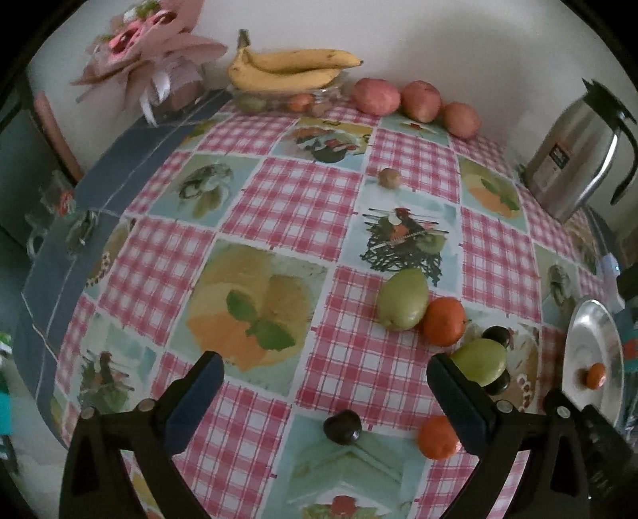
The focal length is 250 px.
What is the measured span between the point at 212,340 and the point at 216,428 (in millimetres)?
75

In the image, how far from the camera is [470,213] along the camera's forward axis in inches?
10.03

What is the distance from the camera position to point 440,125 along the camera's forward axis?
0.350m

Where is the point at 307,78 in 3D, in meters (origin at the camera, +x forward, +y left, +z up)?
(0.278, 0.024, 0.308)

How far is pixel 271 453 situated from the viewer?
0.494ft

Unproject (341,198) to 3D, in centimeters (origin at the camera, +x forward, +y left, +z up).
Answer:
(25.3, -1.9, 8.9)

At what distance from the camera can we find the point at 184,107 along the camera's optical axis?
0.353 m

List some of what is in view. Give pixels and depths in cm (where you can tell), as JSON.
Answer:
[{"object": "green pear", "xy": [403, 300], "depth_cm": 17.2}, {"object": "small brown fruit", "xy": [390, 178], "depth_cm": 24.6}, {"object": "plate", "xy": [590, 331]}]

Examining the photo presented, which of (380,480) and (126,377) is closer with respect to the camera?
(380,480)

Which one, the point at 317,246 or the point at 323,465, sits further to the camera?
the point at 317,246

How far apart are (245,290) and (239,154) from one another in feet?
0.650

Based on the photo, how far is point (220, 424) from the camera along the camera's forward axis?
0.517 ft

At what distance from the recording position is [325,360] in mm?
185

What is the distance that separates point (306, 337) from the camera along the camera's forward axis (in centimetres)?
19.3

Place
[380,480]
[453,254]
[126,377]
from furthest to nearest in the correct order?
[453,254]
[126,377]
[380,480]

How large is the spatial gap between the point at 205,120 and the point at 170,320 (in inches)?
14.26

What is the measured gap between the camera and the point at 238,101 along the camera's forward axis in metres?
0.311

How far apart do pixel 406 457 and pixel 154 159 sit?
1.638 ft
